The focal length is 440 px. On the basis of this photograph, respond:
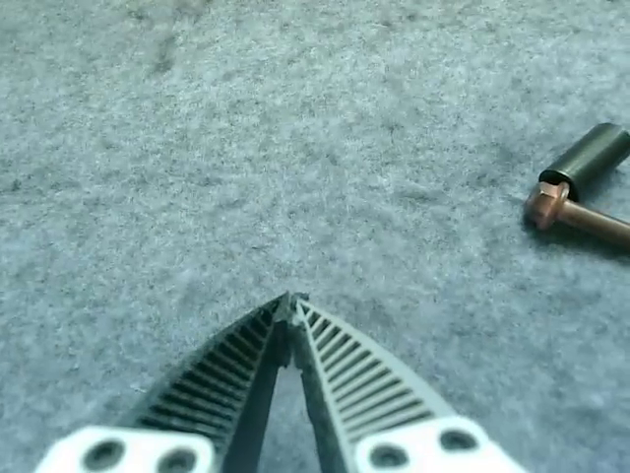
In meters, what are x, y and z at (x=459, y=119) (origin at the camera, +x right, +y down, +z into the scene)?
(0.066, -0.053, 0.204)

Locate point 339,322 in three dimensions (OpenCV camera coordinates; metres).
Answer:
(0.006, 0.022, 0.111)

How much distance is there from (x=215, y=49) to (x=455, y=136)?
0.133 m

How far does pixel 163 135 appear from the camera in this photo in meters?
0.216

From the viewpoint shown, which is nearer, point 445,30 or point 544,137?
point 544,137

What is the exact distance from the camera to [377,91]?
0.705ft

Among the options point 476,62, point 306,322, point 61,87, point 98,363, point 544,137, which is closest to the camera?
point 306,322

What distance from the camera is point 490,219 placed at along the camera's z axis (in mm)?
183

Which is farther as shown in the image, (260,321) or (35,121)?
(35,121)

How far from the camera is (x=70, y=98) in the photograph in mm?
233

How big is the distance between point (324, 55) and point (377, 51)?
0.027m

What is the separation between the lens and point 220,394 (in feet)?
0.298

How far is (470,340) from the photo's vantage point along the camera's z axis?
6.44 inches

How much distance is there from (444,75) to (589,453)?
167 millimetres

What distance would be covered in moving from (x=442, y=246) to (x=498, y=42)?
0.378ft

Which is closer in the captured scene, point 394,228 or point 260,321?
point 260,321

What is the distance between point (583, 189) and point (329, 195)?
10.0 cm

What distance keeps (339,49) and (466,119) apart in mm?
75

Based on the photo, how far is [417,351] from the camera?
0.537 ft

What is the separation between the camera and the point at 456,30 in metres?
0.227

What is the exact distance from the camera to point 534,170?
0.190 metres

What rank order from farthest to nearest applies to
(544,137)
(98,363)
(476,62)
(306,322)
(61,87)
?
(61,87) → (476,62) → (544,137) → (98,363) → (306,322)

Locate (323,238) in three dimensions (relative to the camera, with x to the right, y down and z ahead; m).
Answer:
(0.004, 0.001, 0.185)
